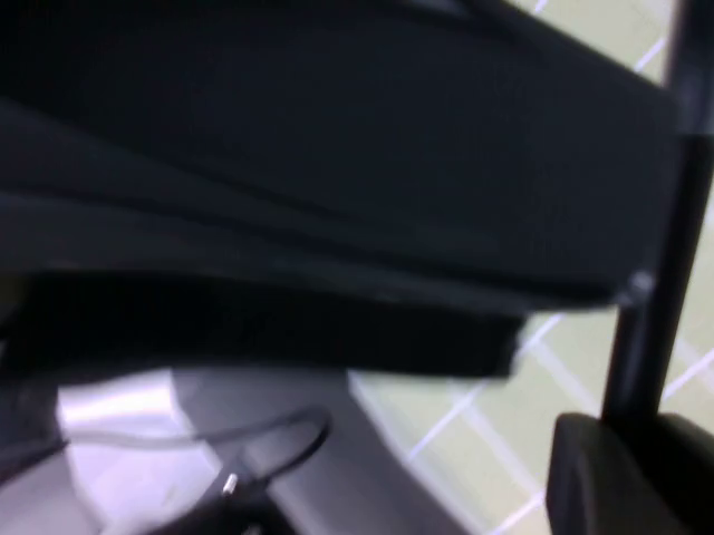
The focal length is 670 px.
real distance the pen seen at 654,334 to the surface at 511,469 ... 18.1 cm
estimated 3D distance, the surface at 681,261 to the surface at 655,288 ... 0.5 cm
distant one of the surface at 711,307, the surface at 681,261 ... the surface at 711,307
spatial distance the surface at 531,508 to the surface at 638,356 ... 18.2 cm
real distance the surface at 711,307 to the surface at 414,394 ... 11.4 cm
which farther the pen seen at 654,334 or the surface at 531,508 ... the surface at 531,508
farther of the surface at 655,288 and the surface at 511,469 ... the surface at 511,469
